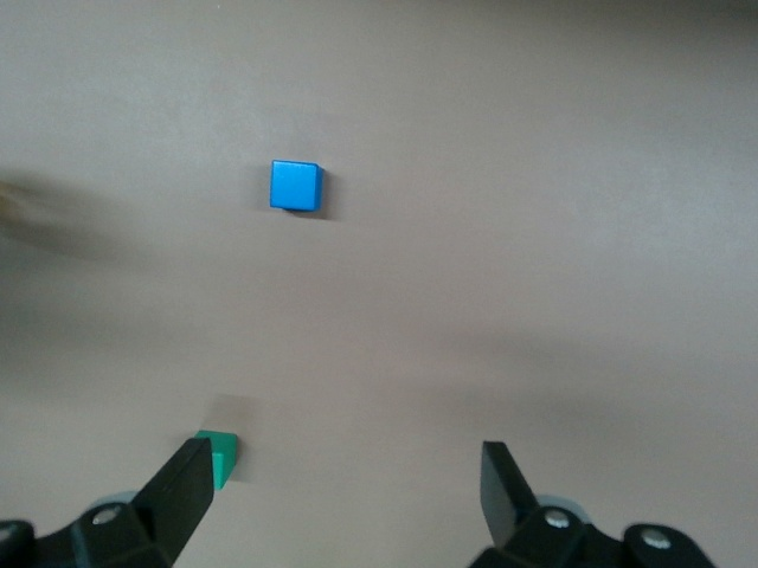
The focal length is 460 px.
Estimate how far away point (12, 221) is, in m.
0.54
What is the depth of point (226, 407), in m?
0.58
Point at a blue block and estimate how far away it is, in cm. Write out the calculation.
Position in the image: (296, 180)
Opposite edges: (270, 184), (321, 187)
Apparent span = √((321 − 270)² + (187 − 184)²) = 51 px
Real span ≈ 5.4 cm
Depth = focal length × real span / apparent span = 460 × 5.4 / 51 = 48.7 cm
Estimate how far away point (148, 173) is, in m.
0.53
